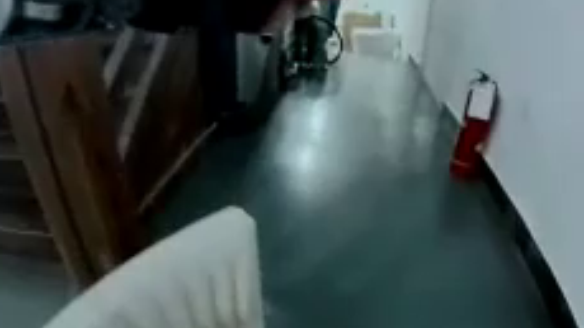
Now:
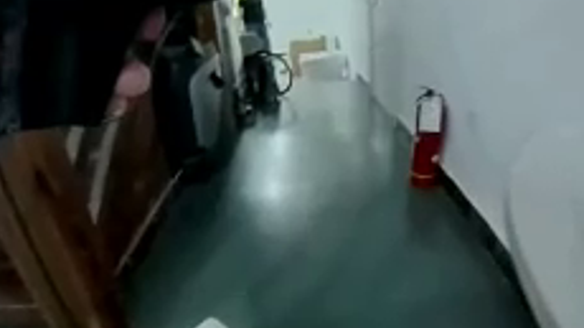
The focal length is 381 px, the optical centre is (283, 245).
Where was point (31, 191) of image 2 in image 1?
[60, 109]
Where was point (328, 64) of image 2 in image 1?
[380, 41]
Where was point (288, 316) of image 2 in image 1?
[304, 283]
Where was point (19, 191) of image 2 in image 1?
[47, 108]
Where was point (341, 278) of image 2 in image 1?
[364, 253]
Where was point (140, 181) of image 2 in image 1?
[174, 126]
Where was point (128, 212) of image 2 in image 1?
[157, 155]
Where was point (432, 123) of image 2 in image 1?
[482, 110]
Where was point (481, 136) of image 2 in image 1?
[532, 128]
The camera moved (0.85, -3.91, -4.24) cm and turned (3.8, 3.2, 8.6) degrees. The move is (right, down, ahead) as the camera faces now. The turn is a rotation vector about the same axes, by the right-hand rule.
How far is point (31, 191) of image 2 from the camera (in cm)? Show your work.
In image 1: (60, 109)
Lens distortion: too large to triangulate
Estimated depth ≈ 68.9 cm
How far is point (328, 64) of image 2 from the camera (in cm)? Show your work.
In image 1: (380, 41)
Lens distortion: too large to triangulate
Estimated depth ≈ 402.8 cm
